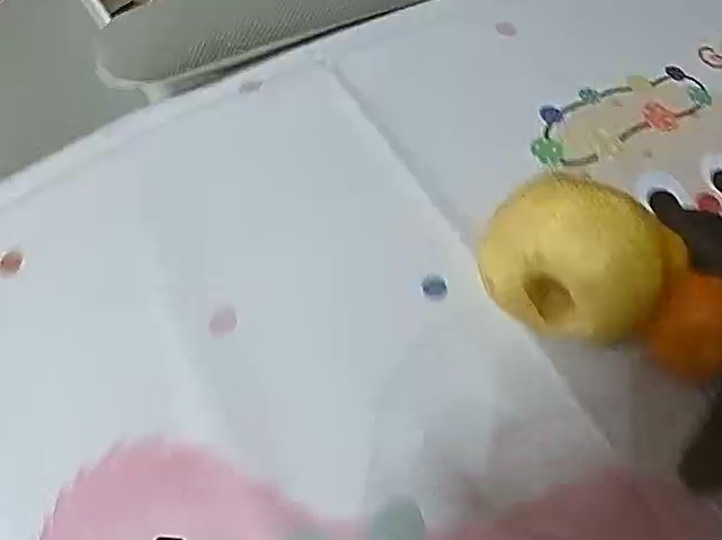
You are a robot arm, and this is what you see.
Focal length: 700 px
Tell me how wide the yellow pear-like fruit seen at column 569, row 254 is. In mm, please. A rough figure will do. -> 68 mm
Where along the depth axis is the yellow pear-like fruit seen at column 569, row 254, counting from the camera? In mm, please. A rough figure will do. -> 239 mm
